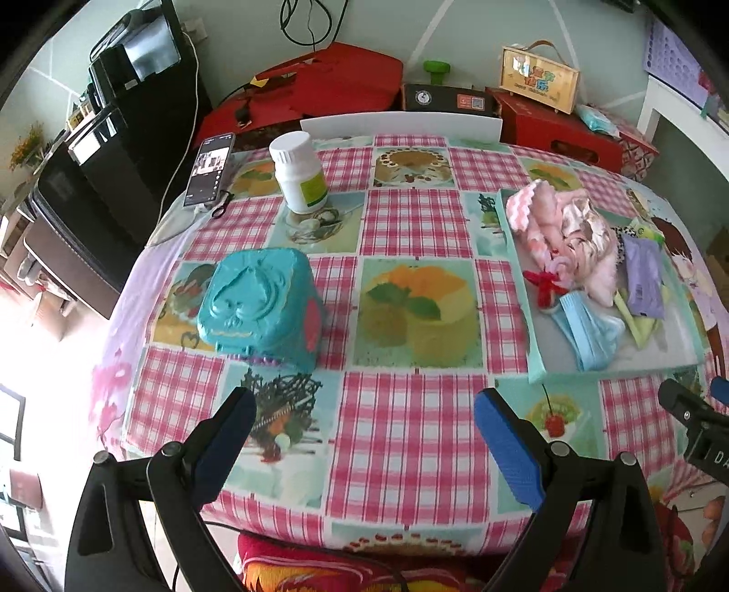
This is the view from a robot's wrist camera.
Question: farther from camera: the phone at pixel (209, 167) than the spot at pixel (169, 259)?
Answer: Yes

Question: In this picture, how far from the camera is the teal box at pixel (262, 305)? Measure in inches.
Answer: 6.8 in

Question: From this vantage point, how far off is the white bottle at pixel (301, 170)? Measure in inches.
Answer: 11.2 in

Question: Estimate the distance between the camera and the spot at pixel (174, 140). Measure in inches.
Answer: 19.4 in

Question: Which of the spot at pixel (218, 288) and the spot at pixel (464, 196) is at the greater distance from the camera?
Answer: The spot at pixel (464, 196)

